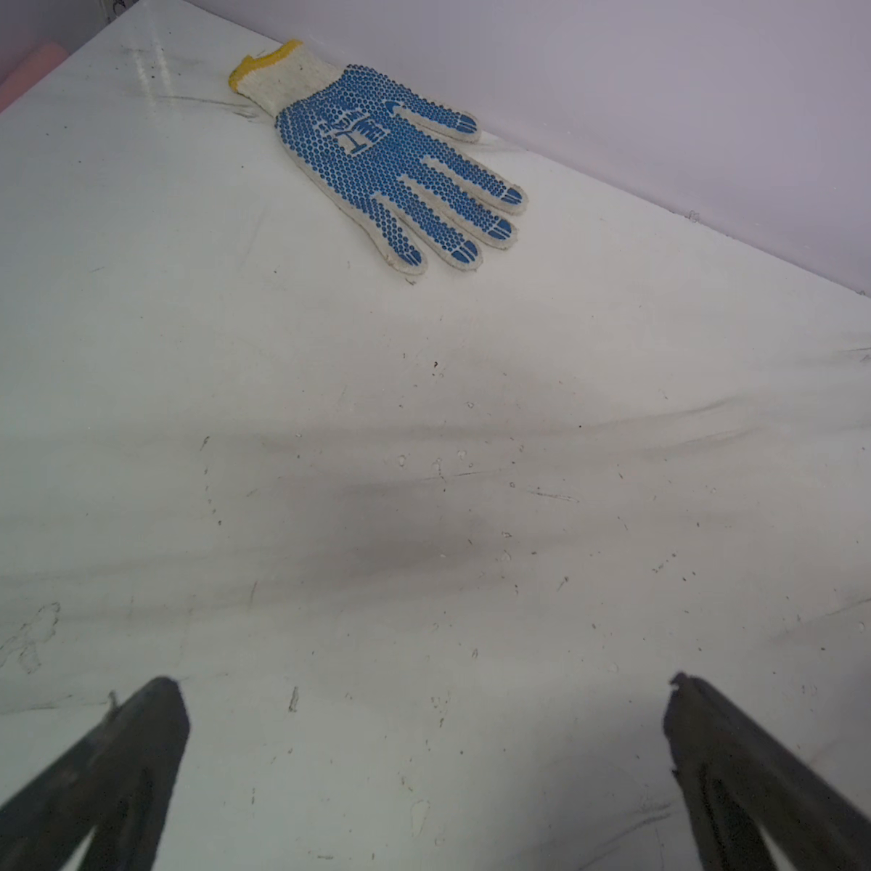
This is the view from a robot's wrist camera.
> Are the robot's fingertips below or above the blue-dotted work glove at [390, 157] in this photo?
below
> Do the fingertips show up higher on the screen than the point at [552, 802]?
yes
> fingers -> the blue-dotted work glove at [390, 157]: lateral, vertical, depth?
3.3 cm left, 9.1 cm up and 33.4 cm forward
